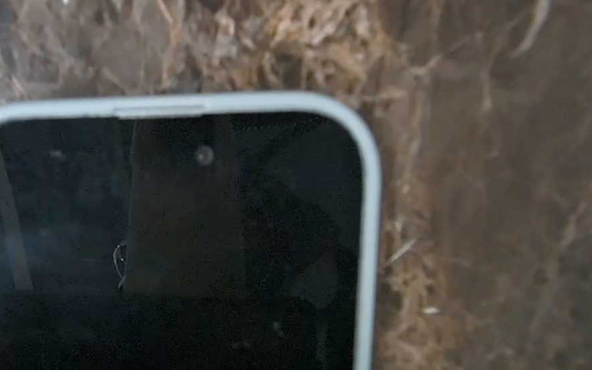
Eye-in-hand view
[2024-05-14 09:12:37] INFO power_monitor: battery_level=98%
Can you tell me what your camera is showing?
Part of a dark-screened phone with a pale rim is lying on a brown, marbled surface.
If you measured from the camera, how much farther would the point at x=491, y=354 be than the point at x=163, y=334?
0.8 inches
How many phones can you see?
Just one.
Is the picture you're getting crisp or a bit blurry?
A bit blurry.
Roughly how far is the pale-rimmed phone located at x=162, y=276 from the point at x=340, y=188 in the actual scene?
1.5 inches
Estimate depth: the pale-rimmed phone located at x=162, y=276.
3.3 inches
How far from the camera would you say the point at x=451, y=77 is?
3.9 inches
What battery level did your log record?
The log recorded a battery level of 98%.
